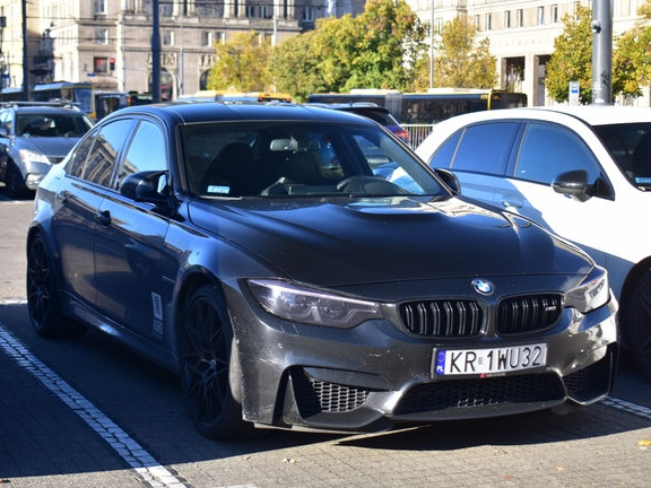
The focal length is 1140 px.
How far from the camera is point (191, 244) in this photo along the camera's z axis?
541cm

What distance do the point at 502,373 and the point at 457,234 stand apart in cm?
77

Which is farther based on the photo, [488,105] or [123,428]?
[488,105]

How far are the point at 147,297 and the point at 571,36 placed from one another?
52809 mm

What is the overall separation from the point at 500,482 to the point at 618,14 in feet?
232

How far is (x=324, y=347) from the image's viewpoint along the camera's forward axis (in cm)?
468

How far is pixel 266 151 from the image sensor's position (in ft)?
20.4

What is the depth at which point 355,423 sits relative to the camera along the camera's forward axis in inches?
186

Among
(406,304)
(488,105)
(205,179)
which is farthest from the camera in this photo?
(488,105)

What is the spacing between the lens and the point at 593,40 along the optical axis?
15317mm

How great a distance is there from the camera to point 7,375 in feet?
21.9

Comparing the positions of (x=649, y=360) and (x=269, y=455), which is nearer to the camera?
(x=269, y=455)

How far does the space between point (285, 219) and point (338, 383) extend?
1000mm

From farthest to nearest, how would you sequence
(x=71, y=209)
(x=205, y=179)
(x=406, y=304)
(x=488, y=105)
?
1. (x=488, y=105)
2. (x=71, y=209)
3. (x=205, y=179)
4. (x=406, y=304)

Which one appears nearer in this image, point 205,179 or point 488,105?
point 205,179

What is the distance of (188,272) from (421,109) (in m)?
49.3

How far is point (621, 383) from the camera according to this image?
6.67 meters

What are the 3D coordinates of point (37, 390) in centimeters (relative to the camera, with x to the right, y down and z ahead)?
(-159, 81, 629)

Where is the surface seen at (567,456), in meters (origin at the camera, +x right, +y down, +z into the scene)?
(1.08, 0.95, 5.05)

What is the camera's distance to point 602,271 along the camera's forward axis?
213 inches

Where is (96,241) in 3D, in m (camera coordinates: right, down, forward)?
(-1.35, -0.02, 6.71)

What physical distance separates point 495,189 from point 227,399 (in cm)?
370

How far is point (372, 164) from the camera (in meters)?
6.54
